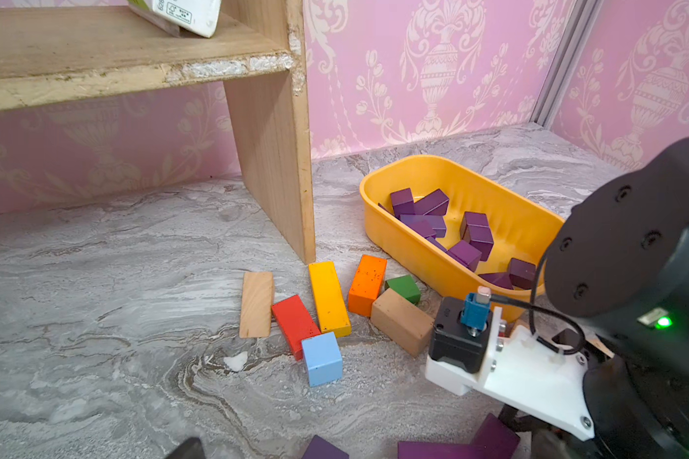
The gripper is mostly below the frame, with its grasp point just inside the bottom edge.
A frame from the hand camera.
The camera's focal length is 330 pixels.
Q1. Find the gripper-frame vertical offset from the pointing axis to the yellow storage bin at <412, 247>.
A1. 2.5 in down.

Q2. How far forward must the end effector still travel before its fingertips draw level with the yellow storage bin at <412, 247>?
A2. 10.6 in forward.

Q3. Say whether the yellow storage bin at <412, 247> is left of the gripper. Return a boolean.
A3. false

